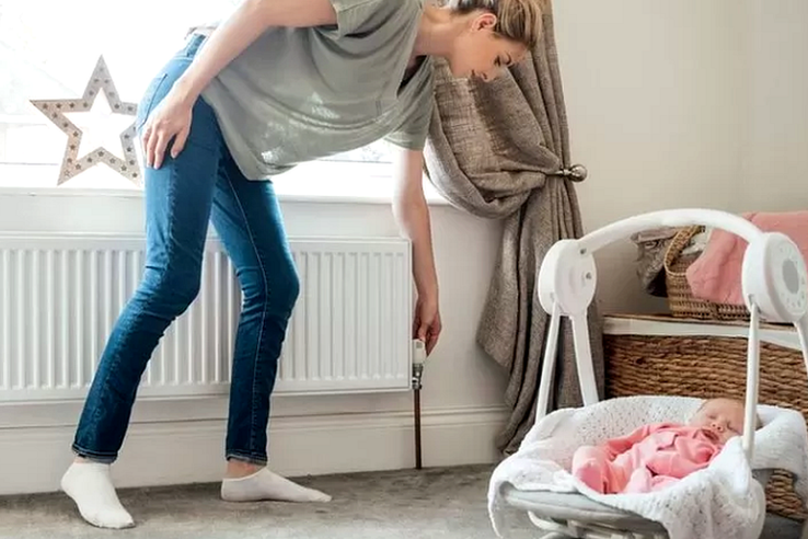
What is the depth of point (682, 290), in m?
2.209
